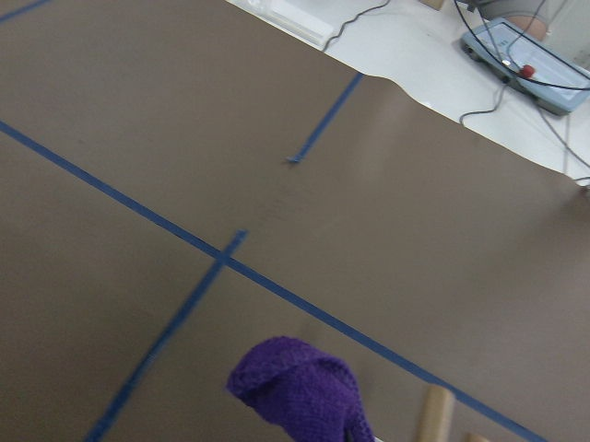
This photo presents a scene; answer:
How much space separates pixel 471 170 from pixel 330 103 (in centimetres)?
21.3

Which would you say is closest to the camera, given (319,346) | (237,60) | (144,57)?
(319,346)

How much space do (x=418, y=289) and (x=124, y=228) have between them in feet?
0.986

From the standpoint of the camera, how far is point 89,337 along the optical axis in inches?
13.52

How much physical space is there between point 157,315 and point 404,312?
0.771 feet

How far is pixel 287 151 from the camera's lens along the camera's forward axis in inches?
20.44

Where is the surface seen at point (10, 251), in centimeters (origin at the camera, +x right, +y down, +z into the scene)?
(-24.5, 2.4, 36.8)

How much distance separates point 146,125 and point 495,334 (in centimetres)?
44.0

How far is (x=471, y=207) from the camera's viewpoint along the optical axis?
0.541 m

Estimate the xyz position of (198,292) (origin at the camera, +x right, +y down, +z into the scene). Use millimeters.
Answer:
(-87, 62, 388)

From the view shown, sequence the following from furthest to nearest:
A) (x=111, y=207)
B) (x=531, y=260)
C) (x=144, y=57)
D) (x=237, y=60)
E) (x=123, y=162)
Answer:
1. (x=237, y=60)
2. (x=144, y=57)
3. (x=531, y=260)
4. (x=123, y=162)
5. (x=111, y=207)

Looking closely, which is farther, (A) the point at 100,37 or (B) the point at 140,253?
(A) the point at 100,37

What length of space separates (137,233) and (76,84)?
221 millimetres

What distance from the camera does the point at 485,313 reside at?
451 millimetres

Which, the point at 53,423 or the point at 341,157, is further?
the point at 341,157

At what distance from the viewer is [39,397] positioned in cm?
31.1

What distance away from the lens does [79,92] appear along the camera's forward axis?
492mm

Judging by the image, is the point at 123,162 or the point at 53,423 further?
the point at 123,162

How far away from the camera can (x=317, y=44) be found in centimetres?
86.2

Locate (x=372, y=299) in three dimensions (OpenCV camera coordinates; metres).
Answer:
(0.077, 0.076, 0.428)

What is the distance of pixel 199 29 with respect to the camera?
0.618 meters

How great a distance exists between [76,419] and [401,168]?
436mm

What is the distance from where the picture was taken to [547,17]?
3.807 feet
